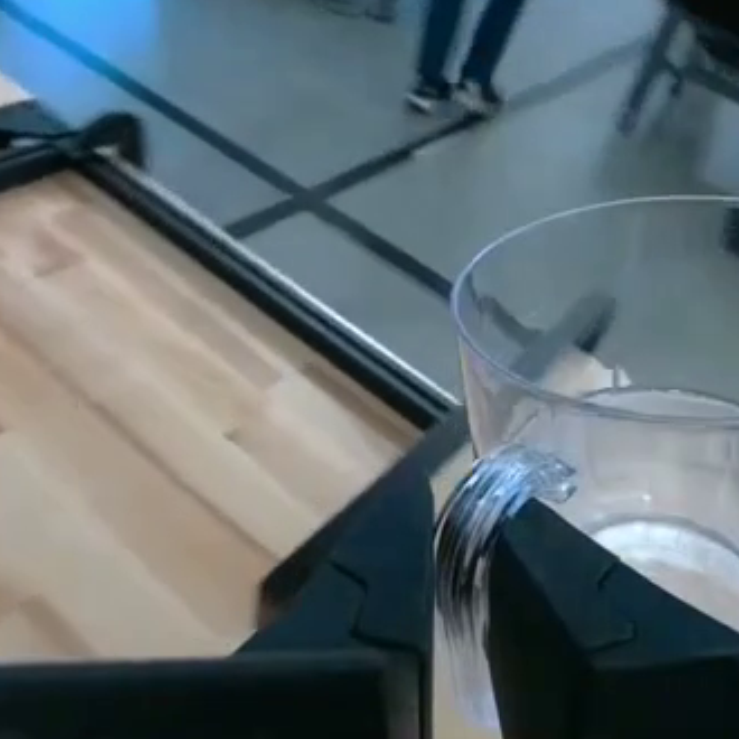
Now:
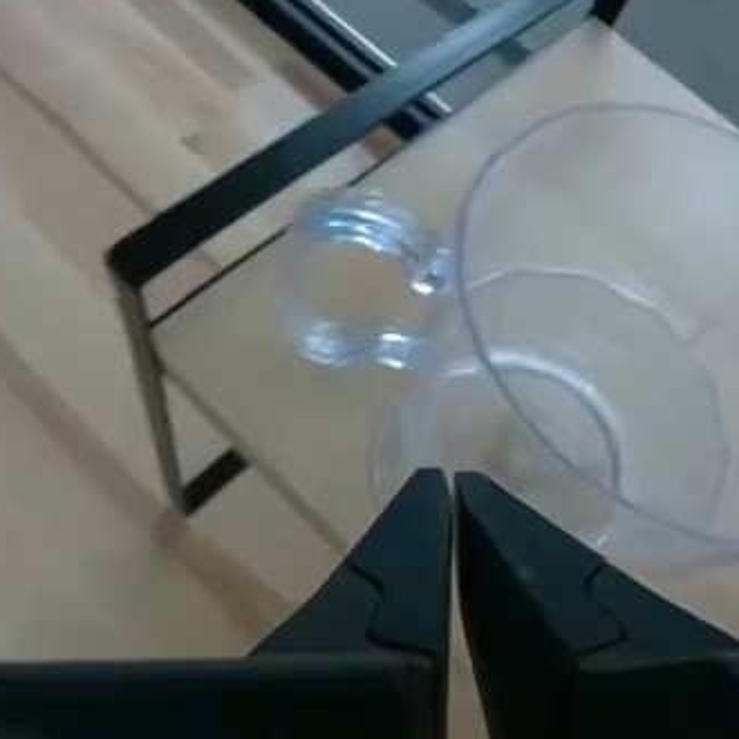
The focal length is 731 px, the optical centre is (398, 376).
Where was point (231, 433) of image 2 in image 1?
hidden
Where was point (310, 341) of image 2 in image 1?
hidden
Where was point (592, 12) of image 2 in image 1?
[574, 343]
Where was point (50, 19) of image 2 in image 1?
[110, 337]
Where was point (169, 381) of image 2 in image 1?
hidden
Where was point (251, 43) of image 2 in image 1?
[277, 348]
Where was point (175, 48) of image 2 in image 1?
[215, 355]
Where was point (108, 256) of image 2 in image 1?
[267, 588]
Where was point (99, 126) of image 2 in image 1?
[153, 427]
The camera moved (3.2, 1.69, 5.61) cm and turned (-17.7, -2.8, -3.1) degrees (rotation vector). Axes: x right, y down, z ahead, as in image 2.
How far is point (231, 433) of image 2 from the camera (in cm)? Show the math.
In image 1: hidden, so can't triangulate
Depth ≈ 17.3 cm
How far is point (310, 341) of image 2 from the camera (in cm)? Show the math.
In image 1: hidden, so can't triangulate
Depth ≈ 18.2 cm
